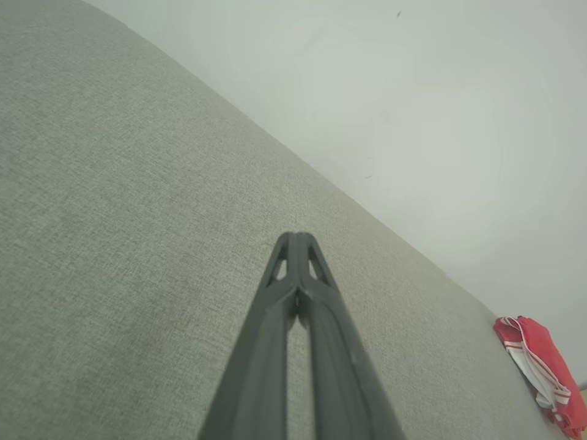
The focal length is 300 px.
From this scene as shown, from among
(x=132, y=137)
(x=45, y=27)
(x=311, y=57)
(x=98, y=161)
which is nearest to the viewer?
(x=98, y=161)

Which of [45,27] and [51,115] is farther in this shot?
[45,27]

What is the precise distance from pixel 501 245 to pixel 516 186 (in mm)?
172

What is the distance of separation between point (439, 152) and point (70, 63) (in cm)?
62.7

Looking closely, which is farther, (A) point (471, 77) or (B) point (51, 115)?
(A) point (471, 77)

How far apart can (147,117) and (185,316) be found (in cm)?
18.7

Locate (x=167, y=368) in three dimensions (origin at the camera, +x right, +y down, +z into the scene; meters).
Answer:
(-0.066, 0.079, 0.156)

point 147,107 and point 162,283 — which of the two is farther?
point 147,107

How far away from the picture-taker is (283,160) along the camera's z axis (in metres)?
0.393

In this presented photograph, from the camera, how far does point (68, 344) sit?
13.5 centimetres

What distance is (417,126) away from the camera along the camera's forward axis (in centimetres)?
59.5

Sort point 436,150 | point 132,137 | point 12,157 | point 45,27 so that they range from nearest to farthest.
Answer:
point 12,157, point 132,137, point 45,27, point 436,150

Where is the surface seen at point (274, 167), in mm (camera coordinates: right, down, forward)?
(-23, -63, 355)

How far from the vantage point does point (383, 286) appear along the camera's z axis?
34.0 centimetres

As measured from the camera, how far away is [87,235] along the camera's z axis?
0.167 meters

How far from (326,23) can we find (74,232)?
1.692 feet

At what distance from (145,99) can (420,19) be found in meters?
0.468

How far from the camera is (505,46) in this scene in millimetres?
503

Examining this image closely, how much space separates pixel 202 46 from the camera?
53.0 cm

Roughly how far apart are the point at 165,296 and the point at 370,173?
0.563 meters

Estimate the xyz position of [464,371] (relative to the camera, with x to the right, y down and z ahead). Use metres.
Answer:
(0.197, 0.175, 0.347)

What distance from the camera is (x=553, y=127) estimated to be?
57.9cm

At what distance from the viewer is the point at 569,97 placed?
54.4 cm
